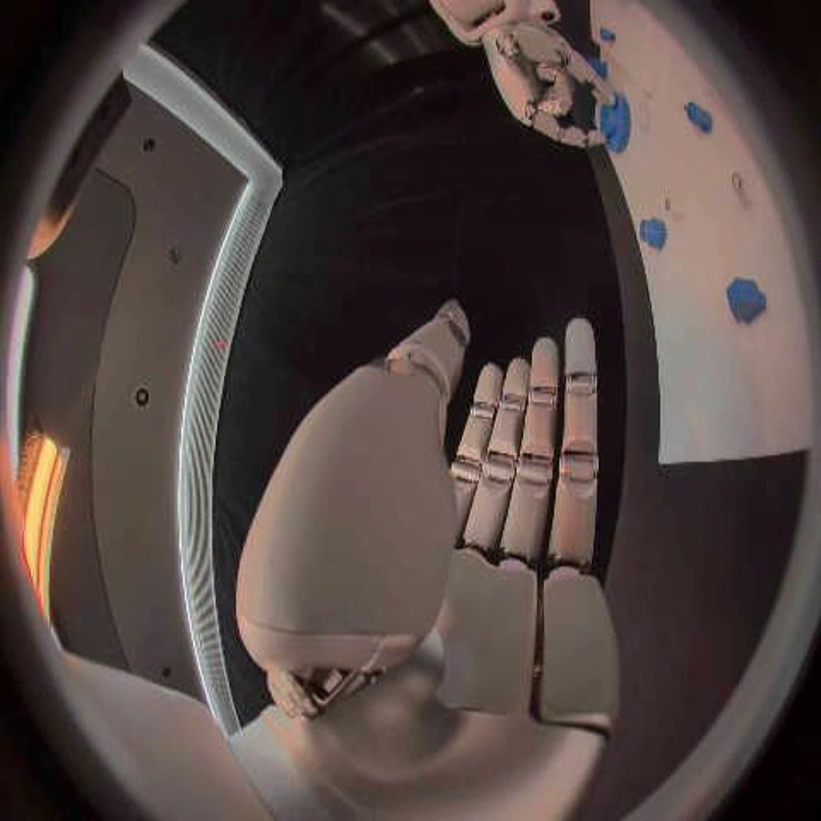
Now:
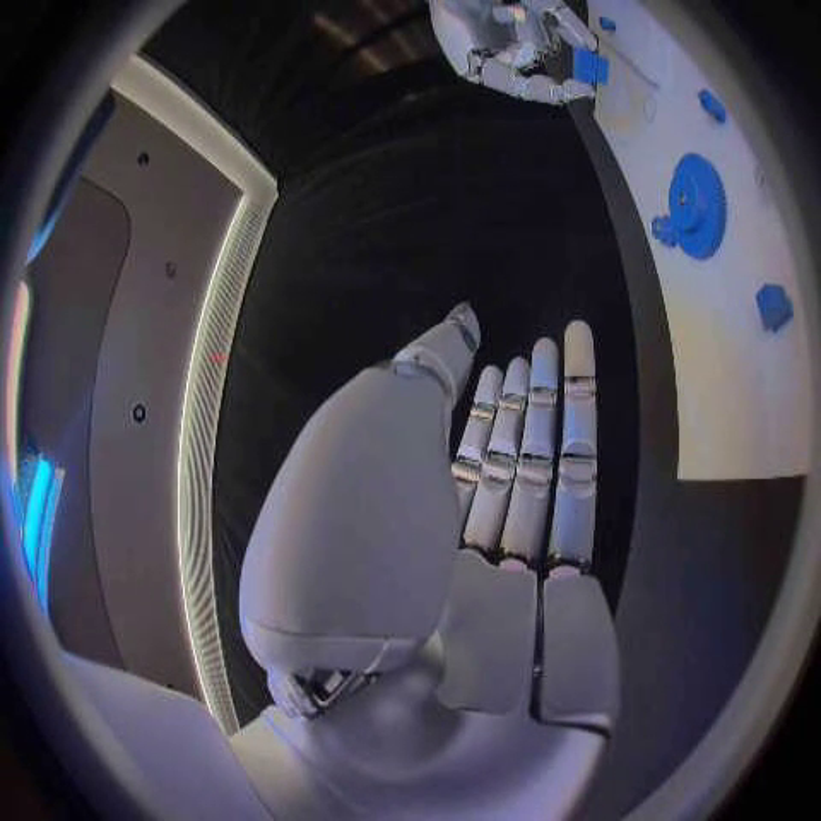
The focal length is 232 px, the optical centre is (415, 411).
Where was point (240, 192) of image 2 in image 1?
[245, 179]
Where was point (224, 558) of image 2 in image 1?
[224, 541]
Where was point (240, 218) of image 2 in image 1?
[244, 205]
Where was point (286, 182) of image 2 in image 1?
[291, 171]
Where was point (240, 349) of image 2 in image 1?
[243, 335]
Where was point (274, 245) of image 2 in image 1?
[278, 233]
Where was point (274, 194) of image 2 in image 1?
[279, 182]
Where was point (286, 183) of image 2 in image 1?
[291, 172]
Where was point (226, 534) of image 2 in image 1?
[226, 517]
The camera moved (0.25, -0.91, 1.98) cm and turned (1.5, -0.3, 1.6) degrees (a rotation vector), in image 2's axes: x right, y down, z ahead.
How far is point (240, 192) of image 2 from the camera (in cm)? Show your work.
Match in image 1: (245, 179)
Lens distortion: too large to triangulate
Estimated depth ~ 97.2 cm
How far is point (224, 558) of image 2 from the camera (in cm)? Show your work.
Match in image 1: (224, 541)
Lens distortion: too large to triangulate
Estimated depth ~ 76.0 cm
